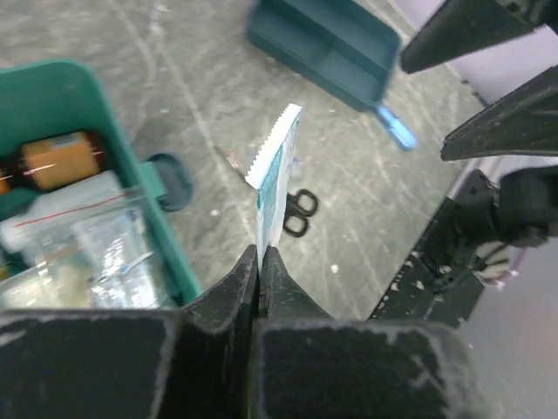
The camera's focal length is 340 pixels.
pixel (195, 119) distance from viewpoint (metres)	0.402
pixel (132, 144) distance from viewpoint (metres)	0.369
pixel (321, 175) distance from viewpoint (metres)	0.444
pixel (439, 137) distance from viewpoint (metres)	0.540
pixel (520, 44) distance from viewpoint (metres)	0.550
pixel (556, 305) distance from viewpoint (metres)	0.538
